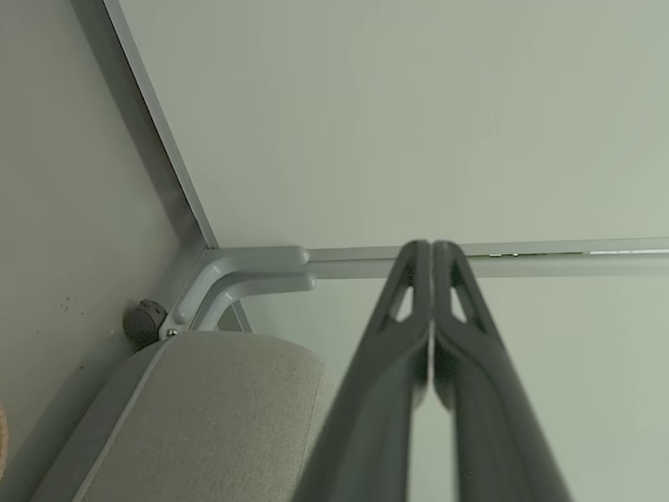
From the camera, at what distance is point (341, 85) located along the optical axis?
0.56m

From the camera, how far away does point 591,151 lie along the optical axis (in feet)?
1.74

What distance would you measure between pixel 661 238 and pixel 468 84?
314mm

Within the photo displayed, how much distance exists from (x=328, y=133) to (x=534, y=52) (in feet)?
0.81

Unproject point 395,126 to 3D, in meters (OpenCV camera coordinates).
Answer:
(0.070, -0.142, 0.569)

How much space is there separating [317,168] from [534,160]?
261mm

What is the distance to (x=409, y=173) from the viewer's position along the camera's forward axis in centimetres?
60.6

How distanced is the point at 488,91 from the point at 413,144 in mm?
105

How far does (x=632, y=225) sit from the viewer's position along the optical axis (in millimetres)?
572

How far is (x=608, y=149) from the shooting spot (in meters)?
0.52

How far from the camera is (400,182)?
2.025 feet

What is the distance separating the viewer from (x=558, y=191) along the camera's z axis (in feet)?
1.88

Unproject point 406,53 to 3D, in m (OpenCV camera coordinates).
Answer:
(0.073, -0.204, 0.512)

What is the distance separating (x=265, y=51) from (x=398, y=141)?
0.17 metres

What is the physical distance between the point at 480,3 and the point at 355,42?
13.2cm

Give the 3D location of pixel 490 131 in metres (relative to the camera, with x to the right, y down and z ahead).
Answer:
(0.172, -0.133, 0.542)

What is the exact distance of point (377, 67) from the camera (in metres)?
0.53

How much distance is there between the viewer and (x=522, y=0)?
1.477ft
